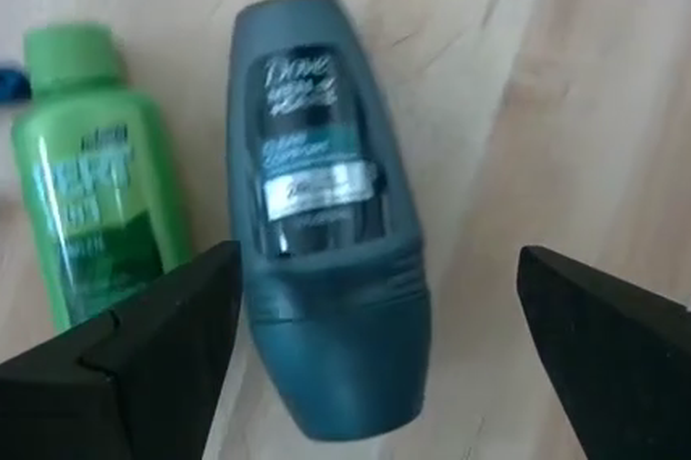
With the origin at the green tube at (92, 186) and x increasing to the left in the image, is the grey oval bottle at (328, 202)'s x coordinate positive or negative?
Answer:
negative
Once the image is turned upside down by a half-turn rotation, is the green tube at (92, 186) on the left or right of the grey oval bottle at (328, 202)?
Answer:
right
